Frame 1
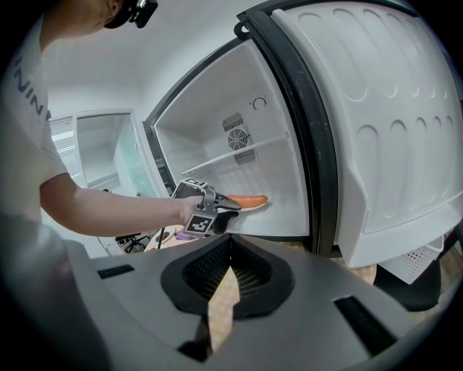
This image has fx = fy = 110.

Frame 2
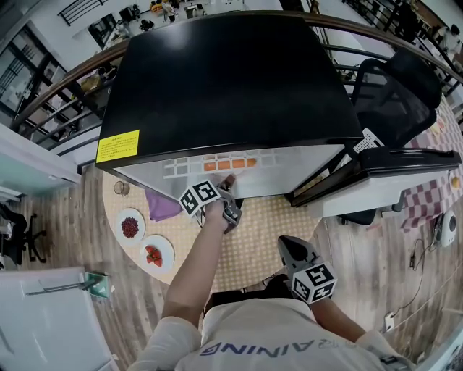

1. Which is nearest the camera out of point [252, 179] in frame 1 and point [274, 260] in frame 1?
Point [274, 260] in frame 1
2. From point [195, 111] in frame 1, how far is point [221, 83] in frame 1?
12.0 cm
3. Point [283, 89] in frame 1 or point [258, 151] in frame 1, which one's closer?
Point [283, 89] in frame 1
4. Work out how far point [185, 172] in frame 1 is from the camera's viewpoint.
34.0 cm
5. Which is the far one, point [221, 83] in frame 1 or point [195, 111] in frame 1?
Point [195, 111] in frame 1
